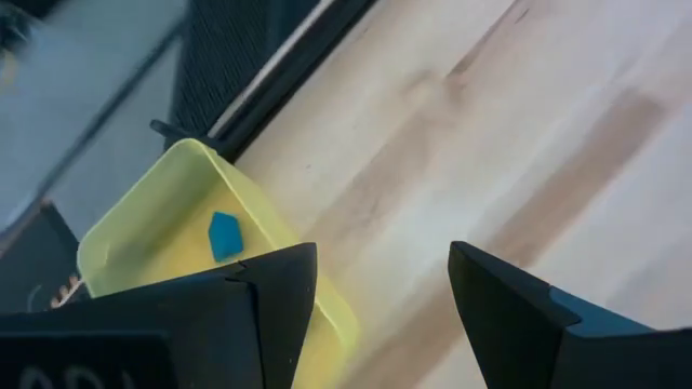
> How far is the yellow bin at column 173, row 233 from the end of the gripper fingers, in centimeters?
25.7 cm
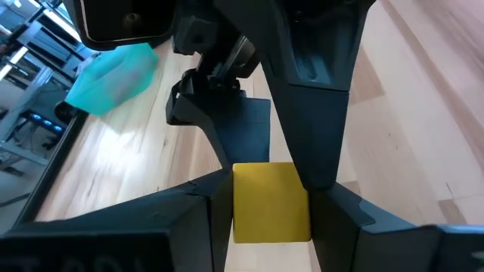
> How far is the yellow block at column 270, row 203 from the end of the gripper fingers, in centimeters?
1.5 cm
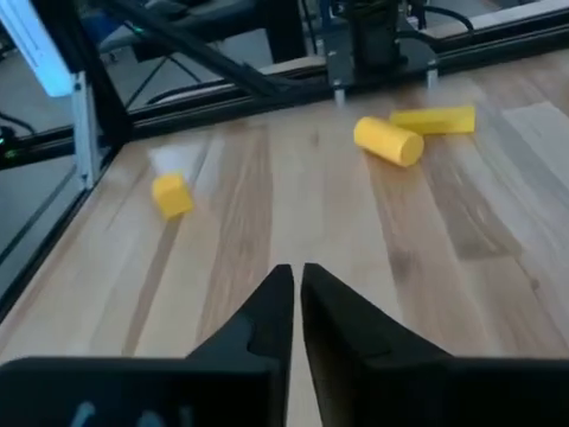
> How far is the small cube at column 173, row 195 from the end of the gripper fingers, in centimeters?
28.4 cm
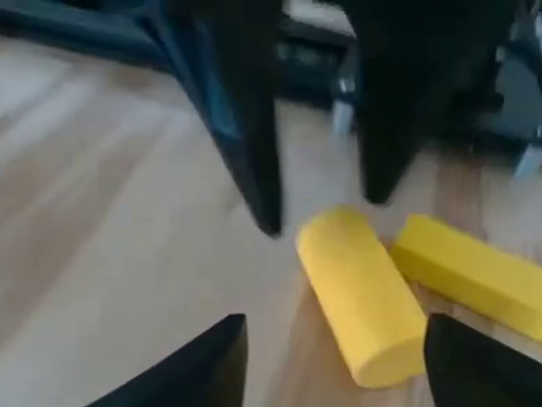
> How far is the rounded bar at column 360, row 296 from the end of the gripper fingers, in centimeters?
3.6 cm
